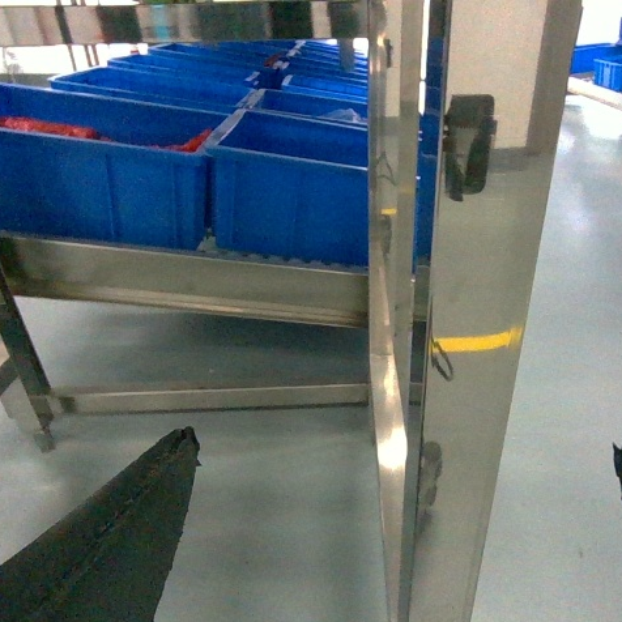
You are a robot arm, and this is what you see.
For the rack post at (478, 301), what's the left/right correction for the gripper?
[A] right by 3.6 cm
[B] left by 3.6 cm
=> A
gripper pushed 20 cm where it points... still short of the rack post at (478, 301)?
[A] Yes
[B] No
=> B
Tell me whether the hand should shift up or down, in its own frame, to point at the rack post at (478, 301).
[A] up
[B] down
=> B
